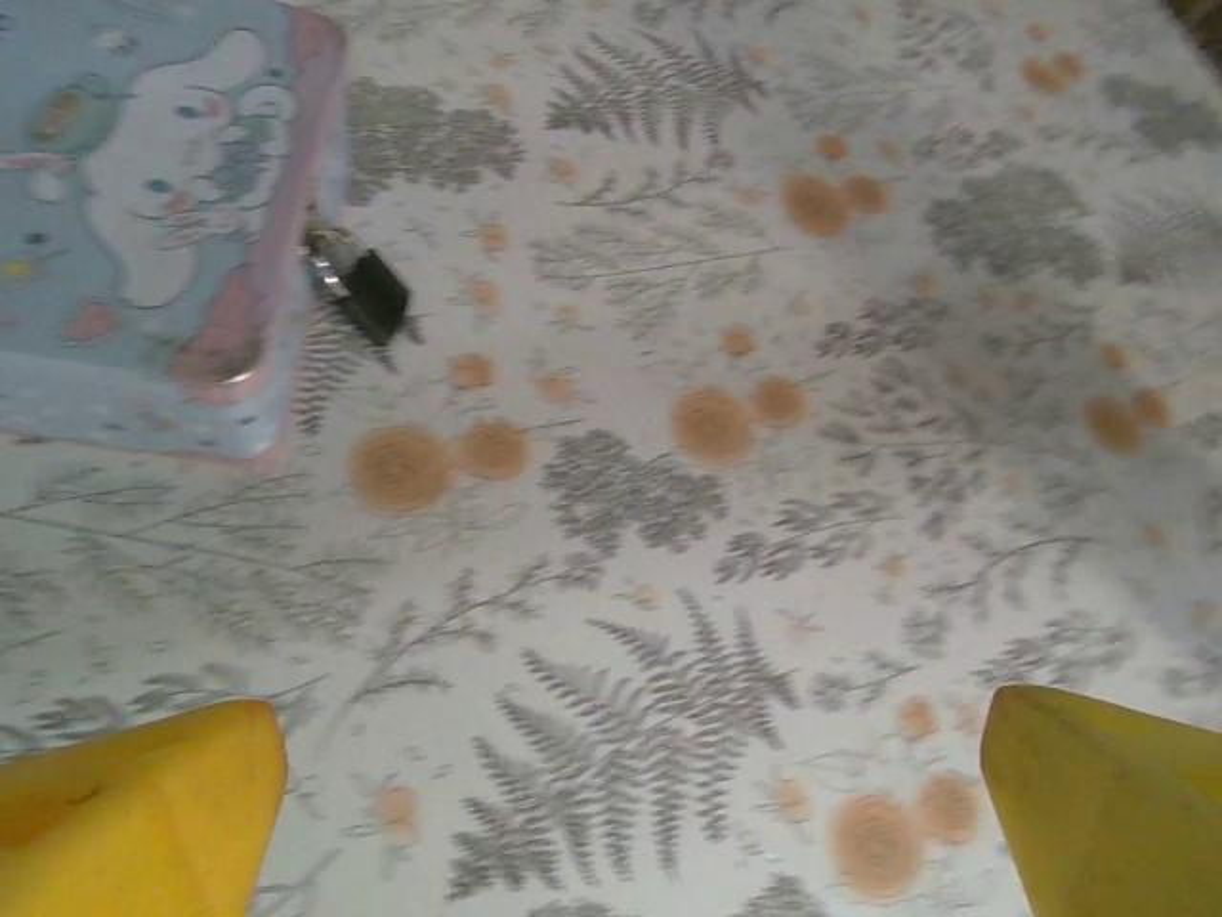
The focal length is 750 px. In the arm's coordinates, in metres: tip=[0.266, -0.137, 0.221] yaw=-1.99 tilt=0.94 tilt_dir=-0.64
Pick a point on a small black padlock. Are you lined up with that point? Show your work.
Small black padlock: pixel (377, 291)
Spot straight below the gripper: (475, 794)
Offset right in the picture: about -0.059 m
Offset up in the picture: about 0.198 m
Picture right, in the arm's axes = (cos(yaw), sin(yaw)) = (cos(-1.99), sin(-1.99)) = (-0.407, -0.913)
Picture up, in the arm's axes = (-sin(yaw), cos(yaw)) = (0.913, -0.407)
Move = offset right * picture right + offset up * picture up = -0.059 * (-0.407, -0.913) + 0.198 * (0.913, -0.407) = (0.205, -0.027) m
New position = tip + move = (0.266, -0.137) + (0.205, -0.027) = (0.471, -0.164) m
Distance to move = sqrt(0.205^2 + (-0.027)^2) = 0.207 m
Lined up (within 0.02 m)? 0.207 >= 0.02, so no
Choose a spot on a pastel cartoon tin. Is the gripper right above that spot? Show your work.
Pastel cartoon tin: pixel (144, 213)
Spot straight below the gripper: (475, 794)
Offset right in the picture: about -0.130 m
Offset up in the picture: about 0.174 m
Picture right, in the arm's axes = (cos(yaw), sin(yaw)) = (cos(-1.99), sin(-1.99)) = (-0.407, -0.913)
Picture up, in the arm's axes = (-sin(yaw), cos(yaw)) = (0.913, -0.407)
Move = offset right * picture right + offset up * picture up = -0.130 * (-0.407, -0.913) + 0.174 * (0.913, -0.407) = (0.212, 0.048) m
New position = tip + move = (0.266, -0.137) + (0.212, 0.048) = (0.478, -0.089) m
Distance to move = sqrt(0.212^2 + 0.048^2) = 0.217 m
Lined up (within 0.02 m)? 0.217 >= 0.02, so no
